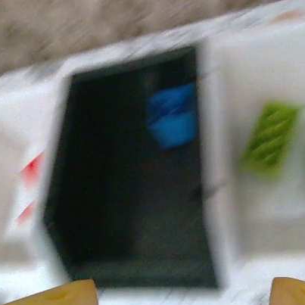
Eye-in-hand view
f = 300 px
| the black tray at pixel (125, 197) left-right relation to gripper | Left |
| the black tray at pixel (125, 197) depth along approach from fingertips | 18 centimetres |
